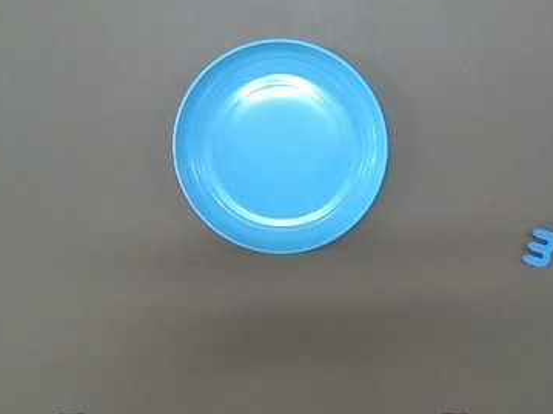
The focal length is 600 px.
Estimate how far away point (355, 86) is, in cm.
54.4
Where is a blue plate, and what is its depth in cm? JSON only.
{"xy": [279, 137], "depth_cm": 56.6}
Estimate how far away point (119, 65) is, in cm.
56.4
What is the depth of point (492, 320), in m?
0.60
